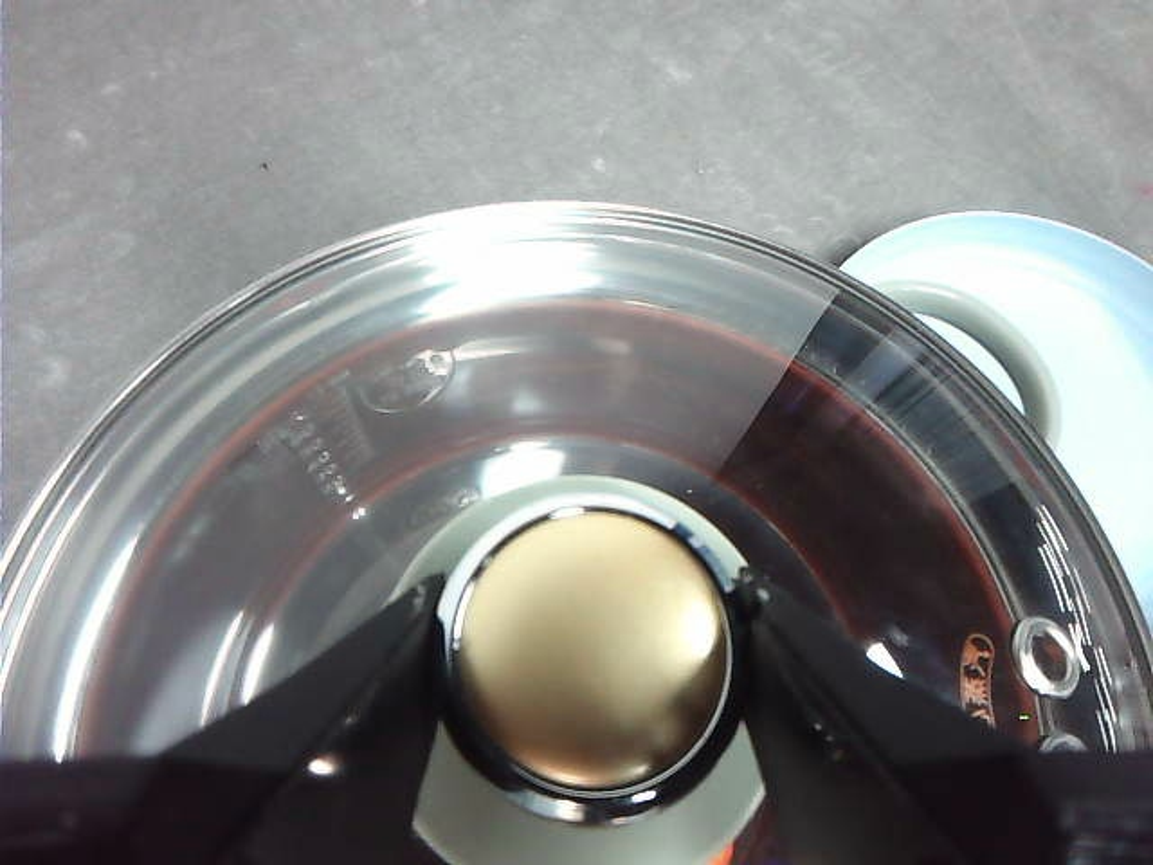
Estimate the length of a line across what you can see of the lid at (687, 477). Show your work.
Real size ≈ 22.5 cm
Edges: (50, 483), (1063, 474)
Size in the image = √((1063 − 50)² + (483 − 474)²) = 1013 px
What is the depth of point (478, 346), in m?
0.206
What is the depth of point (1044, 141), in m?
0.416
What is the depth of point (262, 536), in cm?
20.2
